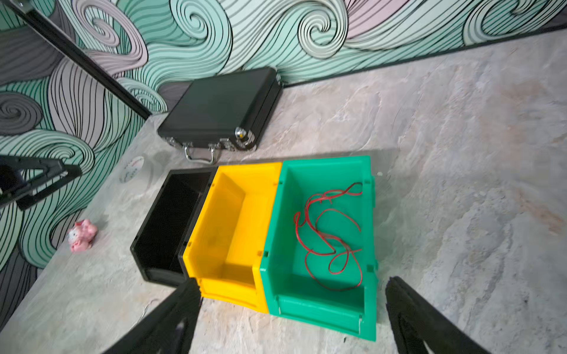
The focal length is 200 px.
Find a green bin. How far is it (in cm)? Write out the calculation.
Pixel: (343, 311)
Opposite edges: (264, 250), (373, 248)
Size in the image = √((373 − 264)² + (250 − 248)²) = 109 px
True size ≈ 11.8 cm
Depth = focal length × true size ÷ size in the image = 200 × 11.8 ÷ 109 = 21.7 cm
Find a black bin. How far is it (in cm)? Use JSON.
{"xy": [164, 234], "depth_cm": 35.9}
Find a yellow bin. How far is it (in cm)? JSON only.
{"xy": [223, 253], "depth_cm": 32.5}
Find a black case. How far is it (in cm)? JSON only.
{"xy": [219, 116], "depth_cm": 44.5}
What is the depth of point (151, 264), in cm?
33.5
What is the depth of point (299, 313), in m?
0.224
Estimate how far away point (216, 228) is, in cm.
31.4
